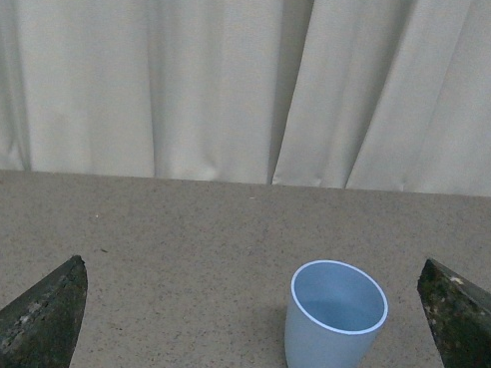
> What's the distance from my viewpoint to the blue cup (centimetres)? Leave out the unit.
37.8
> Where does the blue cup sit, left or right, with respect to the gripper?
right
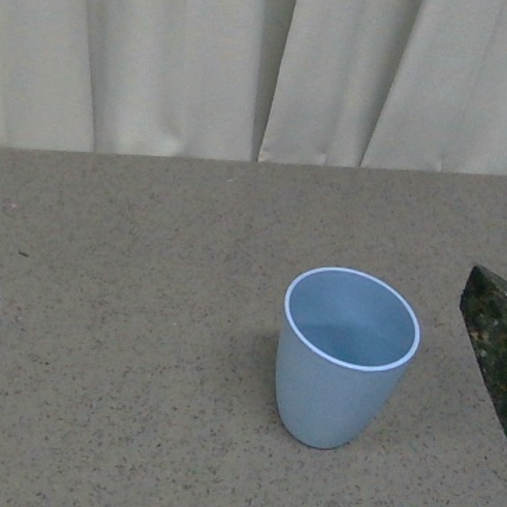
> What's the distance from my viewpoint to the blue cup (centimetres)? Leave out the unit.
37.9
> Where does the blue cup sit, left or right, with respect to the gripper?
right
